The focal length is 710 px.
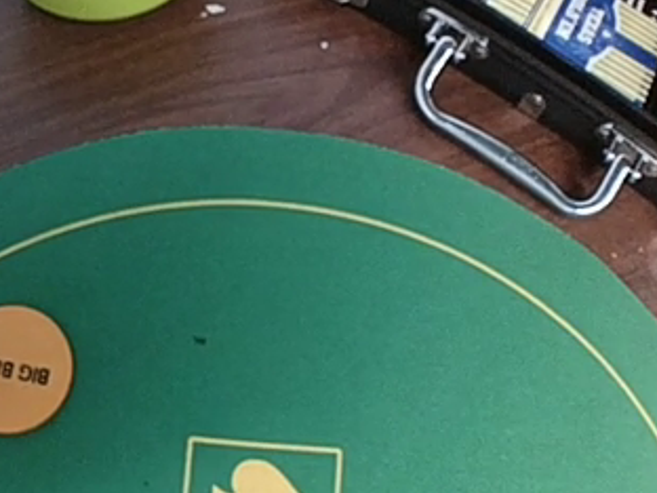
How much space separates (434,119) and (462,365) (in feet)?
0.357

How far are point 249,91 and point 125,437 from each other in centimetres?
15.8

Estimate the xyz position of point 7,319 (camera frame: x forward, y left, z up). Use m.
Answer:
(0.245, 0.120, -0.027)

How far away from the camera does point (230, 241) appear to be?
0.276 meters

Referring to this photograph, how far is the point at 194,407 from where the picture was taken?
0.247m

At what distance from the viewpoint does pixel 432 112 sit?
0.308 metres

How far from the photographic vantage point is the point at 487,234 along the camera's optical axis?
0.298 metres

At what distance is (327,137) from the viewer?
0.302 metres

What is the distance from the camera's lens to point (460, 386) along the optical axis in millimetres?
269

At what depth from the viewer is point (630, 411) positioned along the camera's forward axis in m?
0.278

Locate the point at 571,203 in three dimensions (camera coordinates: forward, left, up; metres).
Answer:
(0.303, -0.108, 0.020)

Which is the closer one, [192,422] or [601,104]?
[192,422]

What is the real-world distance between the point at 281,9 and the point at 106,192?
5.02 inches

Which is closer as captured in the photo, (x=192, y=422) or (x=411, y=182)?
(x=192, y=422)

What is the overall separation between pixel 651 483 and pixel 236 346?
0.599 feet

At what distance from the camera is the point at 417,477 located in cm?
25.2

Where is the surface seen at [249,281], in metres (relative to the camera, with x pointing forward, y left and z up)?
(0.271, 0.030, -0.013)

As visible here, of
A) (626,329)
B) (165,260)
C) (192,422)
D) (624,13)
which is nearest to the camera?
(192,422)

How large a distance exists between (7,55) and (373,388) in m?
0.220

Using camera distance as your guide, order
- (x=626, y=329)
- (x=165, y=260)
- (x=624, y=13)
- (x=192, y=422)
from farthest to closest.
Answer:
(x=624, y=13) → (x=626, y=329) → (x=165, y=260) → (x=192, y=422)

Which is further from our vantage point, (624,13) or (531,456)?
(624,13)

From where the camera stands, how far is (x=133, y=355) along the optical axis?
0.823 ft
